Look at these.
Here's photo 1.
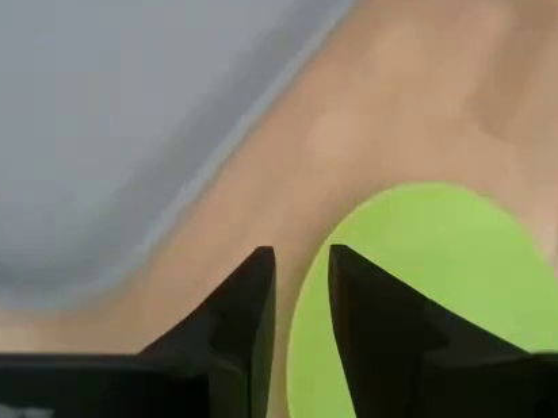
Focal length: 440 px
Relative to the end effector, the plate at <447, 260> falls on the right.
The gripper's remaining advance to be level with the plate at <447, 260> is 193 mm.
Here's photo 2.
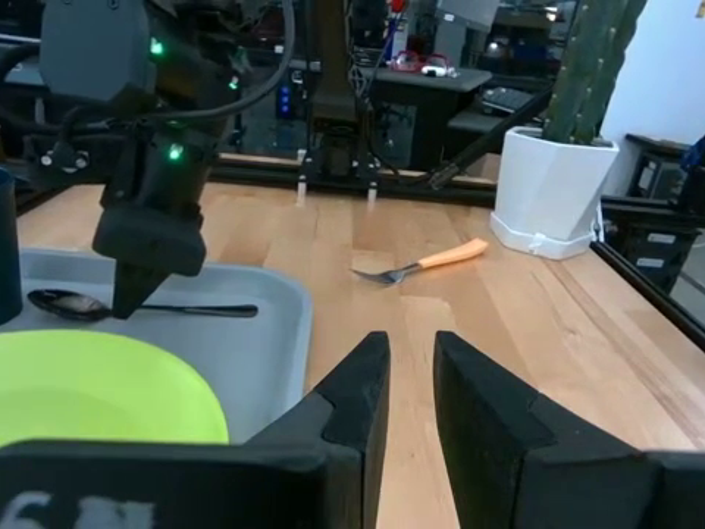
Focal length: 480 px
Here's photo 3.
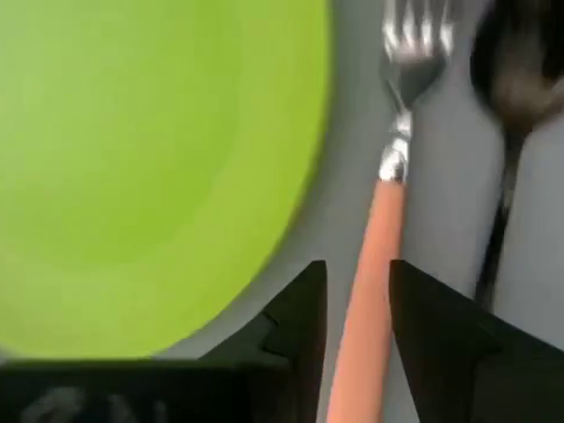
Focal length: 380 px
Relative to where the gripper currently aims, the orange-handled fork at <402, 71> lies 16 mm to the right and 55 mm up.
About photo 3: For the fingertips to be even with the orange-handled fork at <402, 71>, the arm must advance 41 mm.
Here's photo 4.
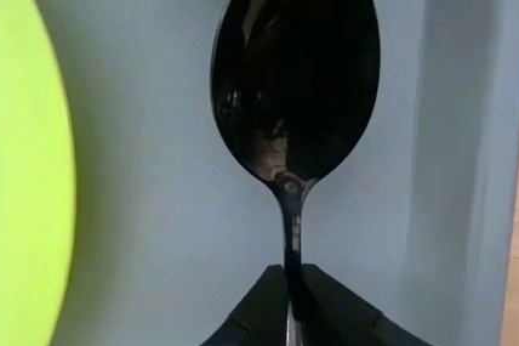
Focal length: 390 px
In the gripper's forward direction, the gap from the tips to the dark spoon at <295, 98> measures 5 mm.
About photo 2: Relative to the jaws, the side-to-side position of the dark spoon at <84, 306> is 244 mm to the left.
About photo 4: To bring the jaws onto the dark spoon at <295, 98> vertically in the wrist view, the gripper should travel 49 mm up.
